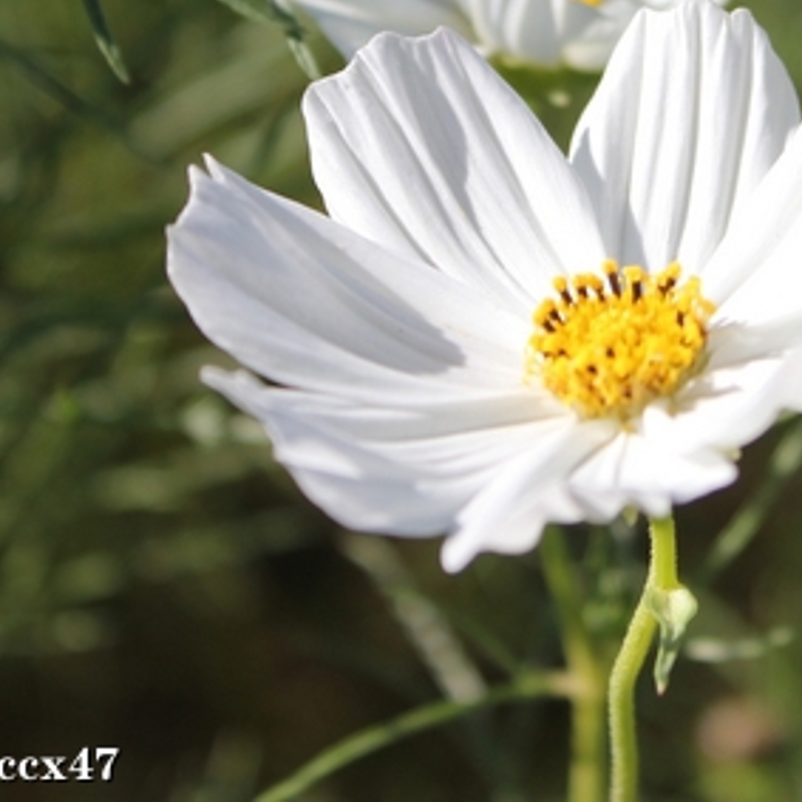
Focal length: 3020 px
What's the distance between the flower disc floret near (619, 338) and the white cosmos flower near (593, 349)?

Estimated: 0.2 centimetres.

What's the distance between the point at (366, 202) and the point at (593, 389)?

Estimated: 2.5 centimetres.

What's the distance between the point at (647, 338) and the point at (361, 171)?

Estimated: 2.7 centimetres.

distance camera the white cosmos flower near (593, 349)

That's 23.8 centimetres.

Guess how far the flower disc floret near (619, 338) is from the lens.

Close to 23.8 centimetres.

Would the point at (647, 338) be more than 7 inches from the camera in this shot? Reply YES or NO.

YES

